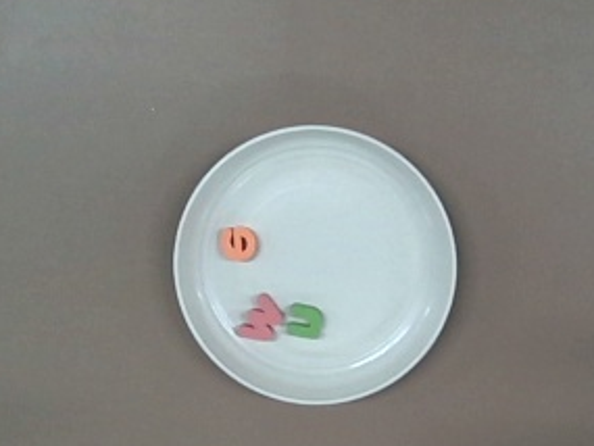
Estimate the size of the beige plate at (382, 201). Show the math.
Real size ~ 20.2 cm
Edges: (174, 265), (457, 265)
Apparent size = 457 - 174 = 283 px
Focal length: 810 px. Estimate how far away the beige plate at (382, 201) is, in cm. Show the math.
Distance from the camera = focal length * real size / apparent size = 810 * 20.2 / 283 = 57.8 cm
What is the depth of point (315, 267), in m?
0.59
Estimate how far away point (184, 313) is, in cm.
57.3
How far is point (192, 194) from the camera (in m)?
0.55
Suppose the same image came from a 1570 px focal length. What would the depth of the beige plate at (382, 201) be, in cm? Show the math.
Distance from the camera = focal length * real size / apparent size = 1570 * 20.2 / 283 = 112.1 cm
